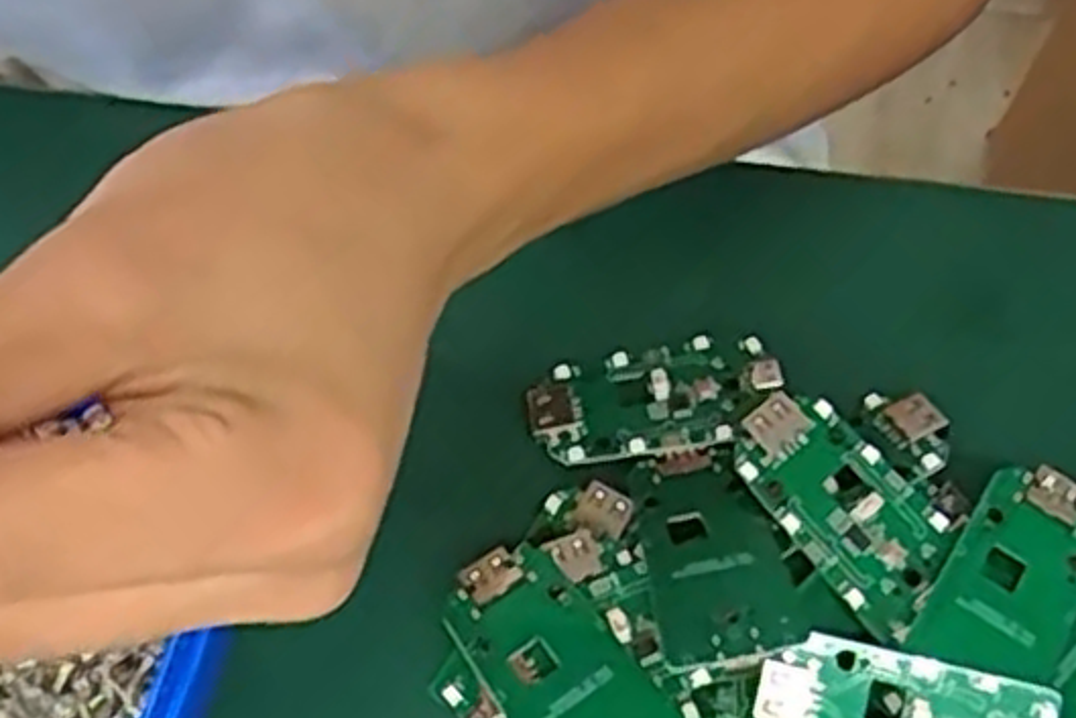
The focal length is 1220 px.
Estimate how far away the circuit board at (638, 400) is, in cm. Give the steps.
Edge pixels: (528, 428), (782, 376)
Real size ≈ 6.6 cm
Size in pixels = √((782 − 528)² + (428 − 376)²) = 259 px
Distance from the camera = focal length × real size / size in pixels = 1220 × 6.6 / 259 = 31.1 cm
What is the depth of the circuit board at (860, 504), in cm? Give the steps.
Edge pixels: (740, 422), (927, 588)
Real size ≈ 5.9 cm
Size in pixels = √((927 − 740)² + (588 − 422)²) = 250 px
Distance from the camera = focal length × real size / size in pixels = 1220 × 5.9 / 250 = 28.8 cm
